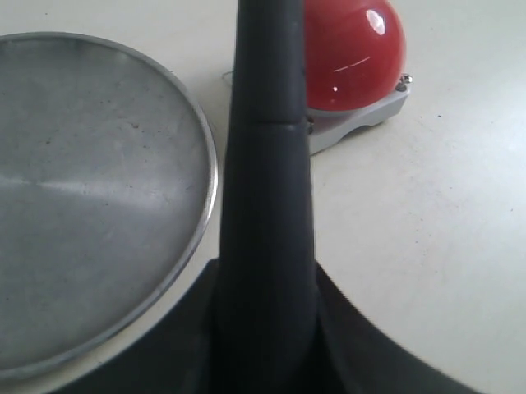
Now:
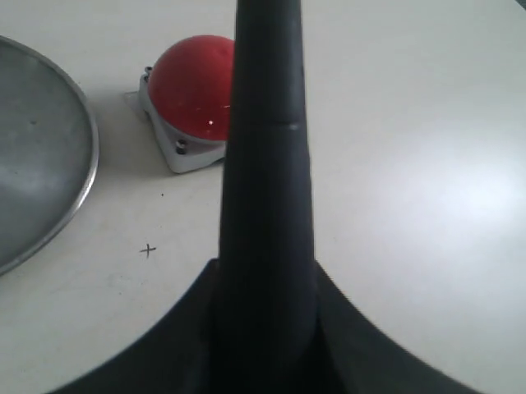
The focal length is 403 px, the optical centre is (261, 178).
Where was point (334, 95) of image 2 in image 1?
[463, 28]
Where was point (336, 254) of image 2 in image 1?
[521, 229]
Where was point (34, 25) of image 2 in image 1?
[110, 16]
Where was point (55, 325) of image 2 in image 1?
hidden
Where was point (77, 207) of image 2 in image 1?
[207, 216]
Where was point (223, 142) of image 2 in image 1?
[355, 110]
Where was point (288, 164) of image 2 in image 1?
moved
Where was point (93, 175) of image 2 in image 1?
[215, 176]
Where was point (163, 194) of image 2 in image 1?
hidden
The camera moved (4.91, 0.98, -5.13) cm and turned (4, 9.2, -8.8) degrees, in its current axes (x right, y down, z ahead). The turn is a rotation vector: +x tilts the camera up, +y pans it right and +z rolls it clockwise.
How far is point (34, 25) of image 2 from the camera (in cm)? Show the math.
In image 1: (110, 16)
Lens distortion: small
Without the rotation = (110, 16) rotated by (-4, -9.2, 8.8) degrees = (63, 11)
Disparity in x = 63 - 34 = 29 px
Pixels from centre = 63 - 261 = -198 px
Depth = (focal length × move right - pixels from centre × move ahead) / disparity = (403 × 4.91 - (-198) × (-5.13)) / 29 = (1978.73 - 1015.74) / 29 = 962.99 / 29 = 33.2 cm
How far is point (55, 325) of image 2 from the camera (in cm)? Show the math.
In image 1: hidden, so can't triangulate
Depth by eye ≈ 23.2 cm
